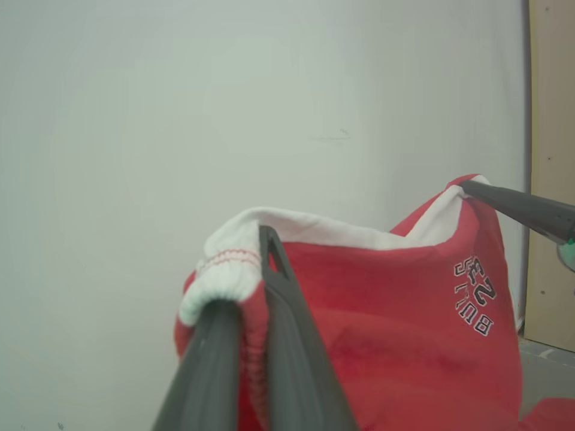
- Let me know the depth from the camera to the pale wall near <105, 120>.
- 0.309 meters.
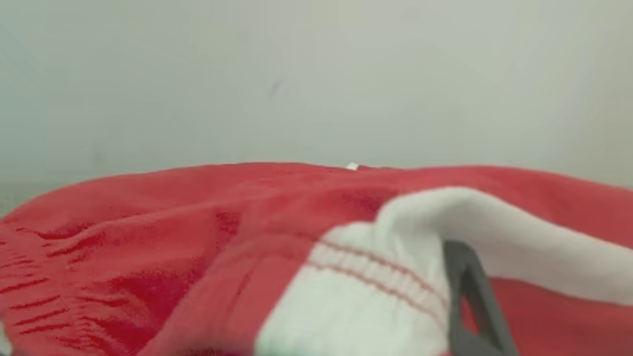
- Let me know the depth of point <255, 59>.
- 0.468 meters.
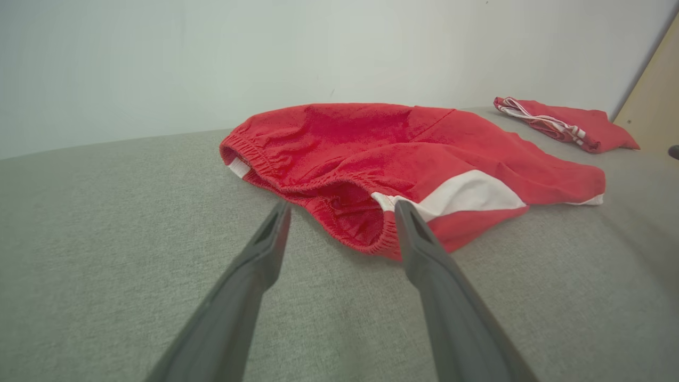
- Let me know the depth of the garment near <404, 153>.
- 0.221 meters.
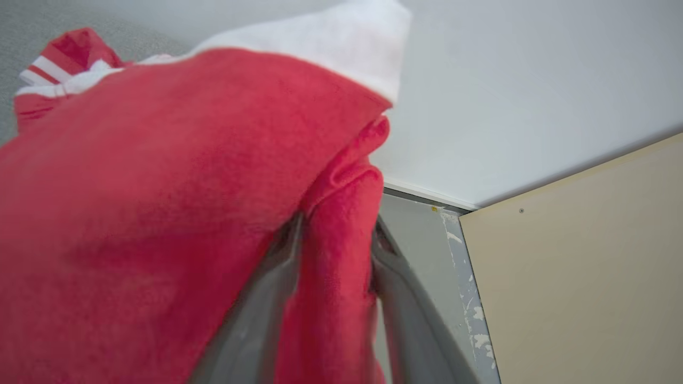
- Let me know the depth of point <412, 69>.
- 0.369 meters.
